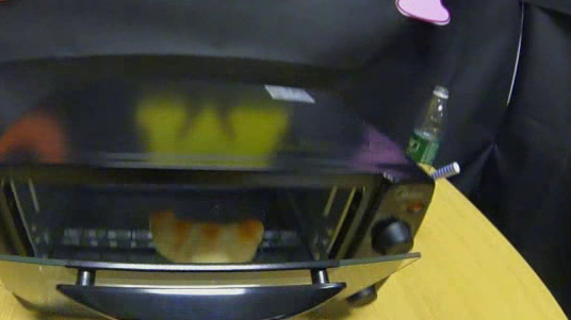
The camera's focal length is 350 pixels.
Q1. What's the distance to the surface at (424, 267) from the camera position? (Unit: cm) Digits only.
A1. 41.0

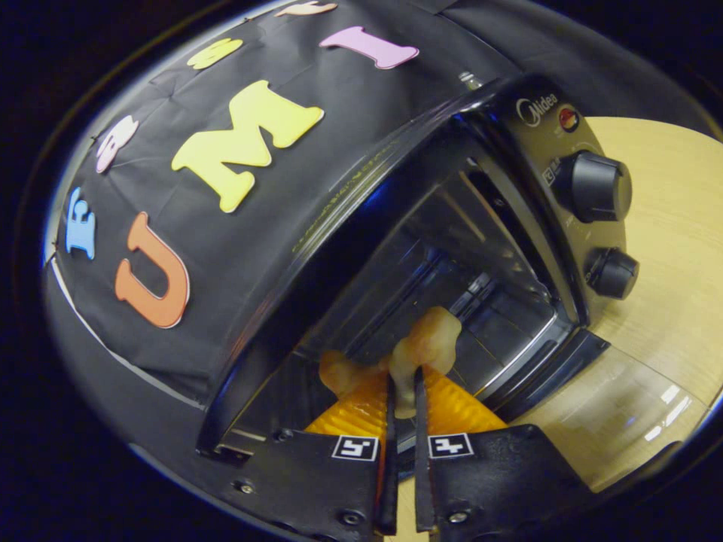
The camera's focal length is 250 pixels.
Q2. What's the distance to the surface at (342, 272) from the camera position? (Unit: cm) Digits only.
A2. 8.1

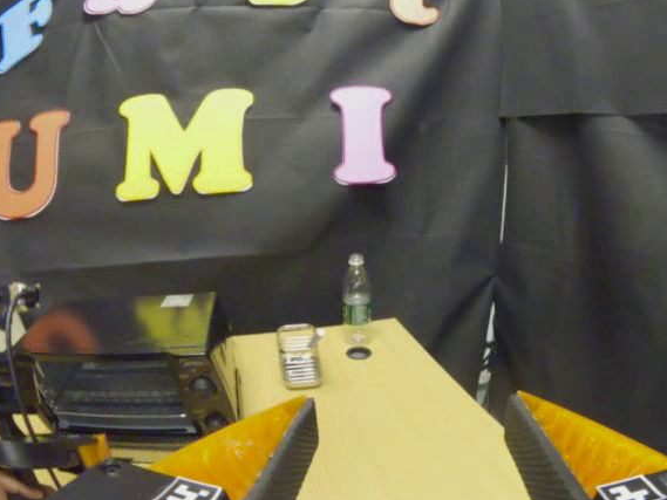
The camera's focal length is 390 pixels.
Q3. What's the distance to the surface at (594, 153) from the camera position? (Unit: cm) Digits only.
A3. 76.3

